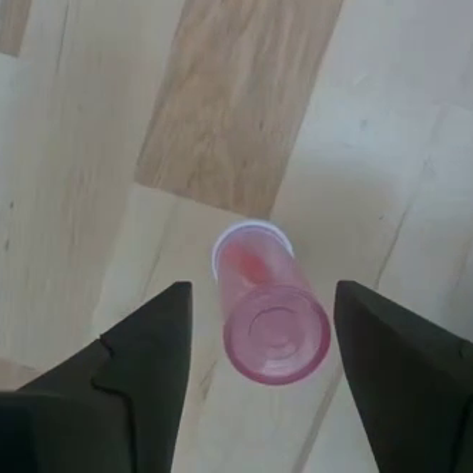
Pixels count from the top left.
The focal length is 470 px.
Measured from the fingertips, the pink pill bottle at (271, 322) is 0.7 inches away.
